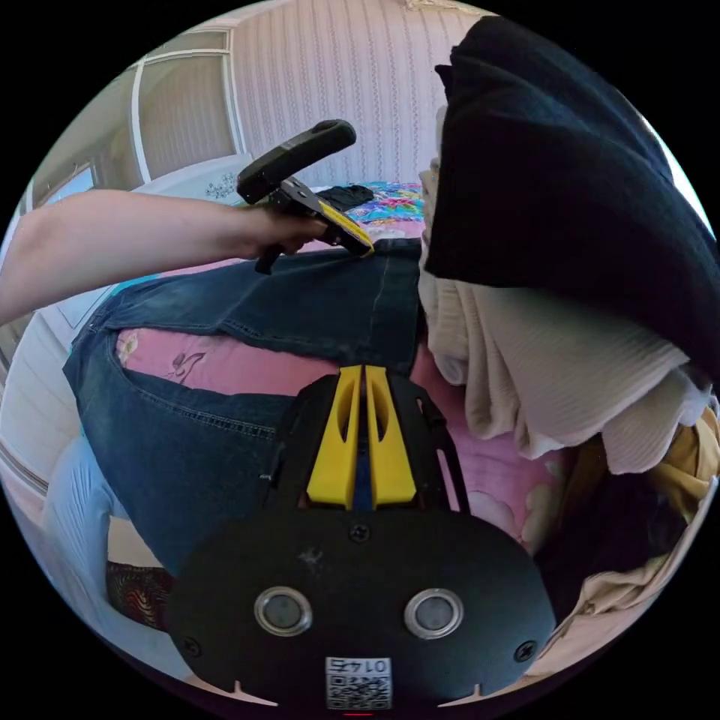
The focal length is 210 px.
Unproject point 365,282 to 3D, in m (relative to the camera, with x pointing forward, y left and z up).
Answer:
(0.325, -0.006, 0.138)

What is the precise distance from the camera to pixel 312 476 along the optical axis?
0.063 metres

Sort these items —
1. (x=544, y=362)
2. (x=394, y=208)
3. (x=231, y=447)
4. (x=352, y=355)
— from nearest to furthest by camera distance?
(x=544, y=362) → (x=231, y=447) → (x=352, y=355) → (x=394, y=208)

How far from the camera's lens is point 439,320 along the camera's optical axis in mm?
140

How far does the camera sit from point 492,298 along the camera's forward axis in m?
0.093

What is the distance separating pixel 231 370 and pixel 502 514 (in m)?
0.355

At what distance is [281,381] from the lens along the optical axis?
236 mm

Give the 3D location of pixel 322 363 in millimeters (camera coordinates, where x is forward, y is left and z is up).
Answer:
(247, 47, 5)

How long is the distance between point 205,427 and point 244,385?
0.234 ft

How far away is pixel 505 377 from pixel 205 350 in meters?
0.391

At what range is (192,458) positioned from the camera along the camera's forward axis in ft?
0.575

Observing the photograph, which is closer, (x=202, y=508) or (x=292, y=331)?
(x=202, y=508)

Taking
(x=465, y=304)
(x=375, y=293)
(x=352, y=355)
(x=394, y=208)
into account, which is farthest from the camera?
(x=394, y=208)

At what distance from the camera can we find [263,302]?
329mm

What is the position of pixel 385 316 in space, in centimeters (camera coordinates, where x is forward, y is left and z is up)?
(27.8, -3.2, 6.9)

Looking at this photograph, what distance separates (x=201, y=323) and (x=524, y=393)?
0.460 meters

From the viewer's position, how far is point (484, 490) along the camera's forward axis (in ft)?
0.498

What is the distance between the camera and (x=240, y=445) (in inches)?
7.29

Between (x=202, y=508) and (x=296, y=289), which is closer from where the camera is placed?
(x=202, y=508)

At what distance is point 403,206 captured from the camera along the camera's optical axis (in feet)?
2.401

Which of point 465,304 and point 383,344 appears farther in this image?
point 383,344

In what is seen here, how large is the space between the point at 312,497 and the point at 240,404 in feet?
0.661

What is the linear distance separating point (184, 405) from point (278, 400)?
0.482ft
